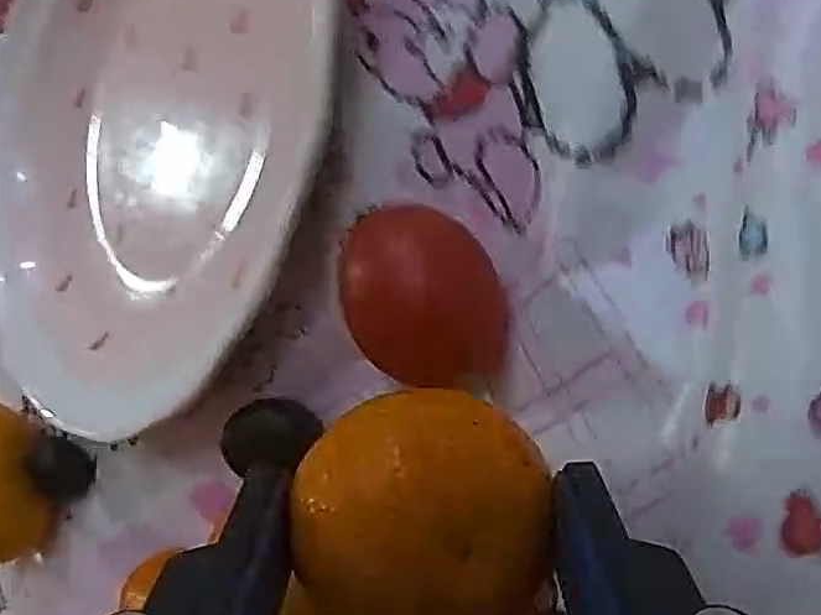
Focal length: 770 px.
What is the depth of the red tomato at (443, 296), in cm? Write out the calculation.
Actual size ≈ 3.3 cm
Opposite edges: (339, 291), (508, 300)
Apparent size = √((508 - 339)² + (300 - 291)²) = 169 px
Depth = focal length · actual size / apparent size = 770 · 3.3 / 169 = 15.0 cm
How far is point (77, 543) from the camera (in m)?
0.25
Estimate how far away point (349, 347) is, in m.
0.18
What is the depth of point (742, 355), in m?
0.12
